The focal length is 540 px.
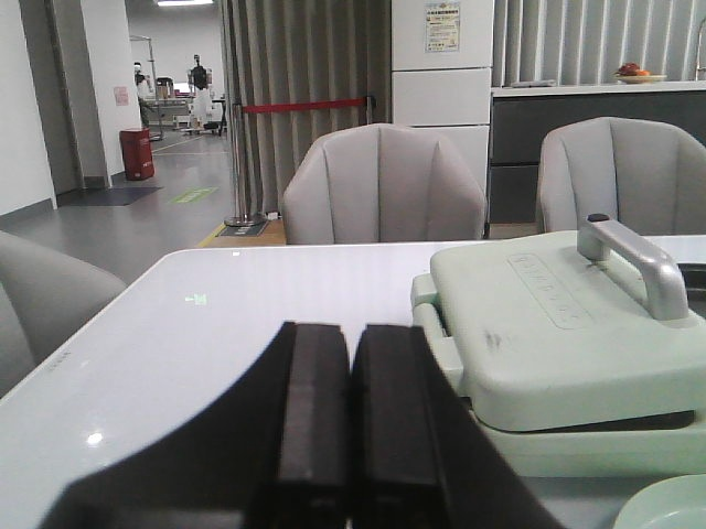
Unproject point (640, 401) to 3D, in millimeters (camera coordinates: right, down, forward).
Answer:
(172, 97, 328)

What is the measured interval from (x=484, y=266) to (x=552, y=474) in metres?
0.189

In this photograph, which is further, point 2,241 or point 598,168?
point 598,168

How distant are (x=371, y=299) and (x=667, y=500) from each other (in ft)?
1.384

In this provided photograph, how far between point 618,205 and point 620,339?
1134 mm

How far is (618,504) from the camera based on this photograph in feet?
1.176

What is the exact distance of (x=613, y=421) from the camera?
33.6 cm

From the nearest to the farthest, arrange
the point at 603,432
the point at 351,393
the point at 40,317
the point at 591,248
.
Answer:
1. the point at 351,393
2. the point at 603,432
3. the point at 591,248
4. the point at 40,317

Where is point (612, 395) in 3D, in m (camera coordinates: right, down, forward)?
(0.155, 0.093, 0.327)

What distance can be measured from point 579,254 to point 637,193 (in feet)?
3.330

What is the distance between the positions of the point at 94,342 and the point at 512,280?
46.8 centimetres

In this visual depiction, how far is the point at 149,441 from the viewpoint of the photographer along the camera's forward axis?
446 mm

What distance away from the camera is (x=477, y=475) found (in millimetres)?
72

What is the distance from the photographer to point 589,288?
420 mm

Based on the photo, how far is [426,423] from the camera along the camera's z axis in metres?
0.082

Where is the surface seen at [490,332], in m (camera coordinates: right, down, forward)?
(0.097, 0.066, 0.387)

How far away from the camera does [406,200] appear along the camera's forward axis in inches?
53.95

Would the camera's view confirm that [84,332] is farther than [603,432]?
Yes

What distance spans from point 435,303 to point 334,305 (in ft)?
0.776

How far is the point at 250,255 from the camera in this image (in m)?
0.905

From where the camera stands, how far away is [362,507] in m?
0.071

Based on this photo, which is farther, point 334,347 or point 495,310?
point 495,310

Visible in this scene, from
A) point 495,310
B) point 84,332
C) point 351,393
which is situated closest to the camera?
point 351,393
